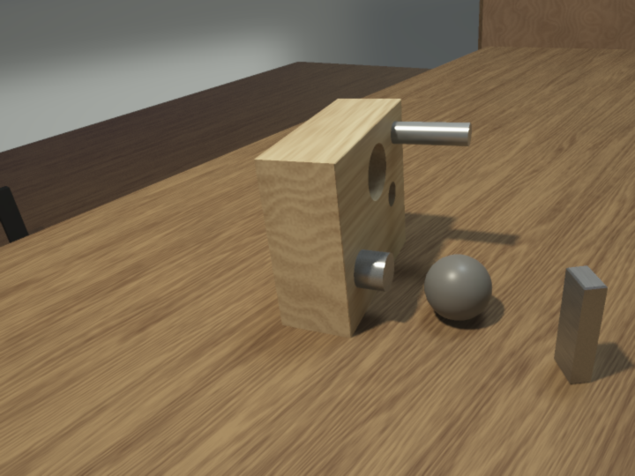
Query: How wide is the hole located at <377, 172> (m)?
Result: ~0.04 metres
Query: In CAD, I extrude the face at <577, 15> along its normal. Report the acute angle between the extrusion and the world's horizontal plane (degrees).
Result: ~0°
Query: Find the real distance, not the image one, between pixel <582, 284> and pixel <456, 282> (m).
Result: ~0.07 metres
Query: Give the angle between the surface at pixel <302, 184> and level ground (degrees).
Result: ~90°
